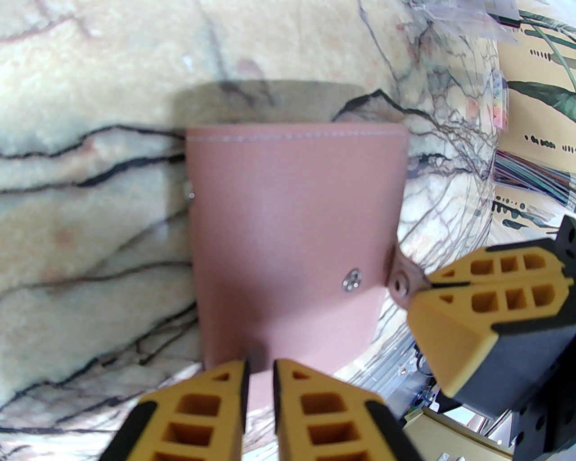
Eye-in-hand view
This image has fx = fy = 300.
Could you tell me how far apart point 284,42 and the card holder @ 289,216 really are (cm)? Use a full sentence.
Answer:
The straight-line distance between point 284,42 and the card holder @ 289,216 is 6 cm.
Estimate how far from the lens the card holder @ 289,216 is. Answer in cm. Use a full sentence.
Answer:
From where the picture was taken, the card holder @ 289,216 is about 8 cm away.
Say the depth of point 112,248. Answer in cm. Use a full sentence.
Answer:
From the lens, point 112,248 is about 7 cm away.
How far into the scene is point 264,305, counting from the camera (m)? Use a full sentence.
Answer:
In camera coordinates, point 264,305 has a depth of 0.08 m.
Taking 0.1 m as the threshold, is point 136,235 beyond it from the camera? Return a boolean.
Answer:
false
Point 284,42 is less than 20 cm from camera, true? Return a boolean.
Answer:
true
